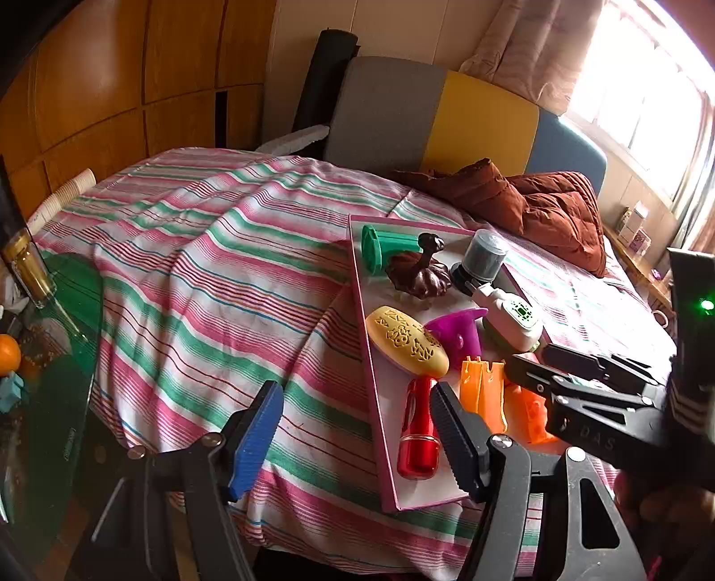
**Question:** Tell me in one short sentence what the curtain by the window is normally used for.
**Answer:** It is used to block light and give privacy.

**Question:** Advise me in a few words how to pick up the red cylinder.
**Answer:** Grip it around its middle.

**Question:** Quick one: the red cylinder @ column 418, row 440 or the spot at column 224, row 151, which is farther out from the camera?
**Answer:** spot at column 224, row 151

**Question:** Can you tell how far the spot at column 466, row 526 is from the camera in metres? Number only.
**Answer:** 0.136

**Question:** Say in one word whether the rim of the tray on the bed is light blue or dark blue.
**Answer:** Pink

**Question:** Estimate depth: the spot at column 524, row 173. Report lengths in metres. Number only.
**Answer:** 0.774

